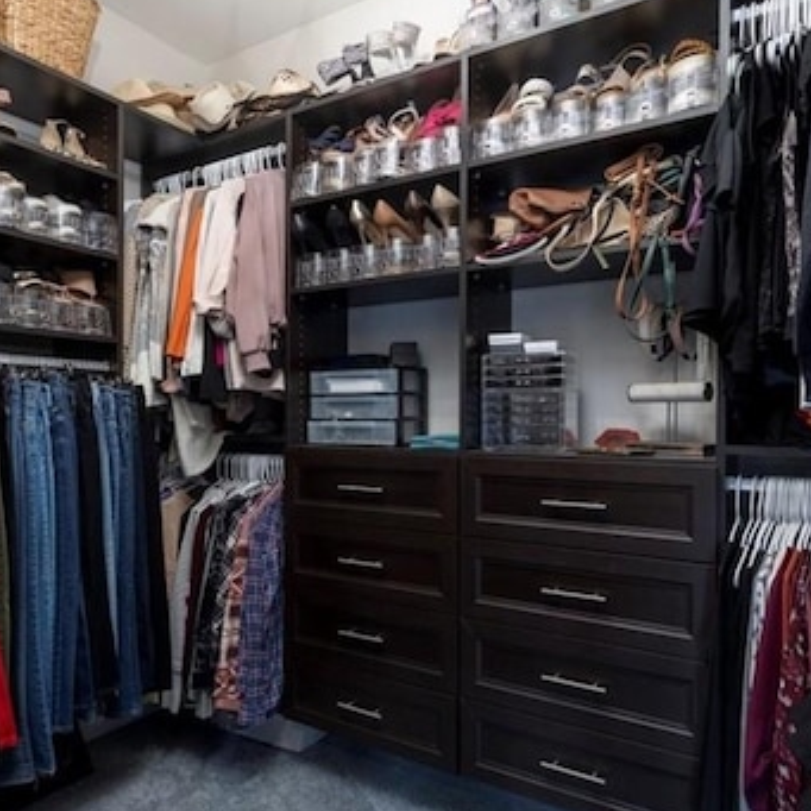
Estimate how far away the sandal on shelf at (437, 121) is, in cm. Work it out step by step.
Edge pixels: (413, 134), (461, 110)
Actual size ~ 15.1 cm
Size in the image = sqrt((461 - 413)**2 + (134 - 110)**2) = 54 px
Focal length ~ 680 px
Distance = focal length * actual size / size in the image = 680 * 15.1 / 54 = 190.1 cm
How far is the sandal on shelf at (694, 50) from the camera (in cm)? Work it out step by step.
Edge pixels: (668, 55), (716, 51)
Actual size ~ 10.8 cm
Size in the image = sqrt((716 - 668)**2 + (55 - 51)**2) = 48 px
Distance = focal length * actual size / size in the image = 680 * 10.8 / 48 = 153.0 cm
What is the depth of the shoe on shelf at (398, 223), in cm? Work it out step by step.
Edge pixels: (374, 204), (417, 240)
Actual size ~ 16.4 cm
Size in the image = sqrt((417 - 374)**2 + (240 - 204)**2) = 56 px
Distance = focal length * actual size / size in the image = 680 * 16.4 / 56 = 199.1 cm
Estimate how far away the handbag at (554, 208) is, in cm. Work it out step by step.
Edge pixels: (507, 202), (588, 204)
Actual size ~ 21.0 cm
Size in the image = sqrt((588 - 507)**2 + (204 - 202)**2) = 81 px
Distance = focal length * actual size / size in the image = 680 * 21.0 / 81 = 176.3 cm
